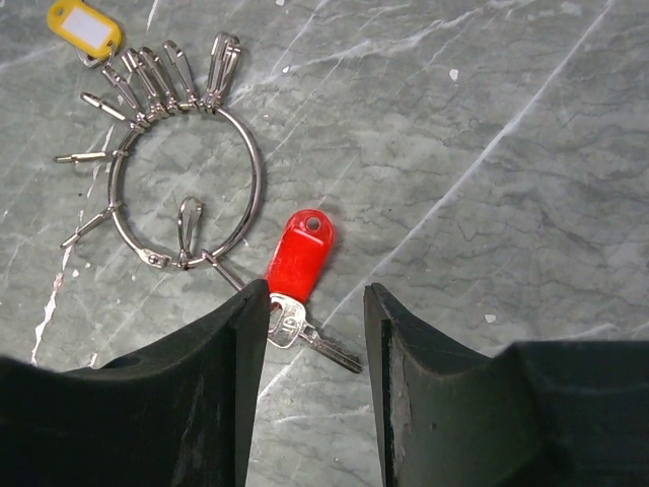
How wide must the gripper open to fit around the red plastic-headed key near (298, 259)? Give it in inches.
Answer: approximately 0.9 inches
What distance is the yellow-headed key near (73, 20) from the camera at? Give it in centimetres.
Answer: approximately 21.5 centimetres
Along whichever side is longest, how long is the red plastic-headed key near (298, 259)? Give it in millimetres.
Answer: approximately 41 millimetres
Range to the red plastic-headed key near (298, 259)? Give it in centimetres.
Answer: approximately 17.7 centimetres
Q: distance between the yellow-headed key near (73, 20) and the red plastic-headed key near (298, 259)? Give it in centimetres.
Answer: approximately 18.4 centimetres
